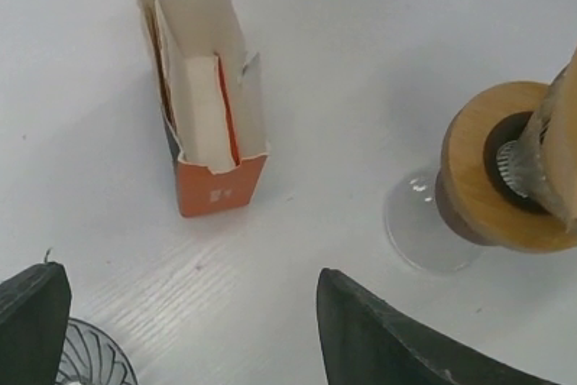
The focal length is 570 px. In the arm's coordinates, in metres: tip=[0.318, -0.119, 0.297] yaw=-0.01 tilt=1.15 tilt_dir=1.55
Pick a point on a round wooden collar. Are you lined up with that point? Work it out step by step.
Round wooden collar: at (499, 222)
Spot straight below the gripper: (194, 332)
Error right in the image ≈ 0.164 m
Error up in the image ≈ 0.053 m
Image right, in the arm's axes = (cos(yaw), sin(yaw)) = (cos(-0.01), sin(-0.01)) = (1.000, -0.010)
Image up, in the arm's axes = (-sin(yaw), cos(yaw)) = (0.010, 1.000)
Move = error right · image right + error up · image up = 0.164 · (1.000, -0.010) + 0.053 · (0.010, 1.000) = (0.165, 0.051) m
Goal = tip + move = (0.318, -0.119) + (0.165, 0.051) = (0.483, -0.068) m
Length of the move = √(0.165² + 0.051²) = 0.173 m
Lined up (within 0.02 m)? 0.173 ≥ 0.02, so no
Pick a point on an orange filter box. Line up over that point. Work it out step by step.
Orange filter box: at (207, 77)
Spot straight below the gripper: (194, 332)
Error right in the image ≈ 0.007 m
Error up in the image ≈ 0.206 m
Image right, in the arm's axes = (cos(yaw), sin(yaw)) = (cos(-0.01), sin(-0.01)) = (1.000, -0.010)
Image up, in the arm's axes = (-sin(yaw), cos(yaw)) = (0.010, 1.000)
Move = error right · image right + error up · image up = 0.007 · (1.000, -0.010) + 0.206 · (0.010, 1.000) = (0.009, 0.206) m
Goal = tip + move = (0.318, -0.119) + (0.009, 0.206) = (0.327, 0.087) m
Length of the move = √(0.009² + 0.206²) = 0.206 m
Lined up already (within 0.02 m)? 0.206 ≥ 0.02, so no
